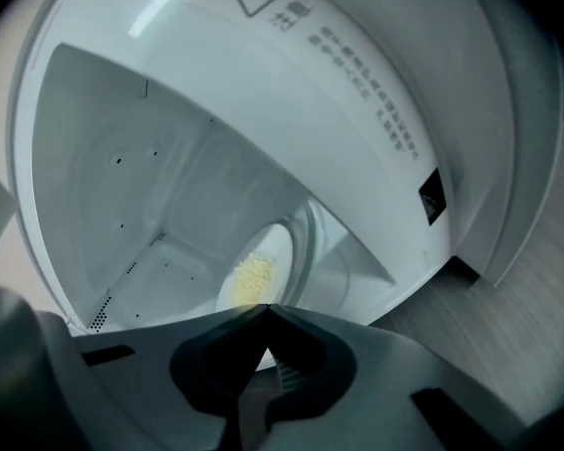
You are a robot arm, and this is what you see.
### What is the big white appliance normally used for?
Heating up food

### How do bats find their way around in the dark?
Many bats use echolocation, making sounds and listening for the echoes.

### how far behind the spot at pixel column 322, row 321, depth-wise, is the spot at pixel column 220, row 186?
approx. 18.8 cm

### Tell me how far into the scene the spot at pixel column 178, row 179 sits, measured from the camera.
approx. 23.2 cm

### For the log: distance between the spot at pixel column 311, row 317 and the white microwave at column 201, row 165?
approx. 27.4 cm

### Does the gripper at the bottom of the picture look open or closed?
Its fingertips look nearly together, so it appears mostly closed.

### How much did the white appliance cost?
I can't tell its price from the photo.

